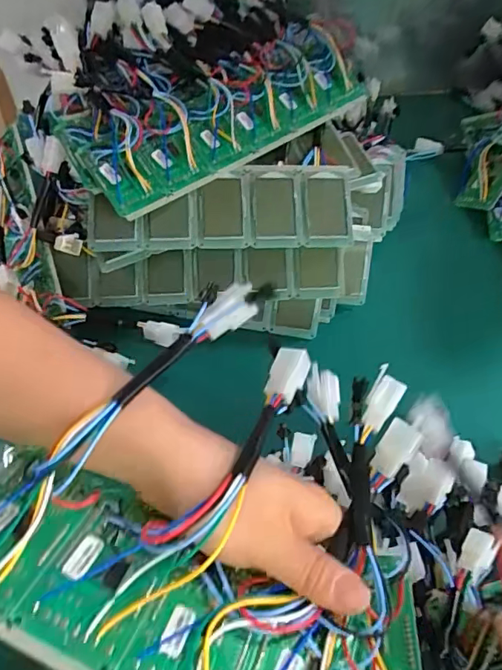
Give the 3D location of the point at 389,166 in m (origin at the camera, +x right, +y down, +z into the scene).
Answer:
(0.156, -0.189, 0.581)

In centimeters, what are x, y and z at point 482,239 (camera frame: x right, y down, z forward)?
(26.1, -10.7, 58.1)

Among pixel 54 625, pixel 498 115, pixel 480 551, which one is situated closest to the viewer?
pixel 54 625

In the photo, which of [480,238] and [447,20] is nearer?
[480,238]

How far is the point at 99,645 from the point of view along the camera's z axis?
0.213m

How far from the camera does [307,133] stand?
0.524 meters

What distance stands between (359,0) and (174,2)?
51.5 centimetres

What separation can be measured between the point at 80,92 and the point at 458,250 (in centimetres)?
41.9

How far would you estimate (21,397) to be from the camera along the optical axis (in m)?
0.262

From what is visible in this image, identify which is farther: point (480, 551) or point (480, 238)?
point (480, 238)

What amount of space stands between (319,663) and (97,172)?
0.399 meters

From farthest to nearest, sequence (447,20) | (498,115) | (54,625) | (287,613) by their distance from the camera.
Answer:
(447,20) → (498,115) → (287,613) → (54,625)

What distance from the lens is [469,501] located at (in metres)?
0.359

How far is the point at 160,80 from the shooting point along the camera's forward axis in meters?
0.515

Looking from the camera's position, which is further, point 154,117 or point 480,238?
point 480,238

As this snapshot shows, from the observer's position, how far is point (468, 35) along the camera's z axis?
0.706 metres

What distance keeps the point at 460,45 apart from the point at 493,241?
12.54 inches

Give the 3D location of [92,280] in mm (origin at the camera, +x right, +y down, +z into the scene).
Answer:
(-156, -54, 506)

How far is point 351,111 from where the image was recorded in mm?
629

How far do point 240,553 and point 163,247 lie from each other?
30.6 cm

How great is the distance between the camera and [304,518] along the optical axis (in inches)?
10.02

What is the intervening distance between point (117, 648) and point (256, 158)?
41.4 centimetres

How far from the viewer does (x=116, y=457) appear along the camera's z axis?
0.841ft
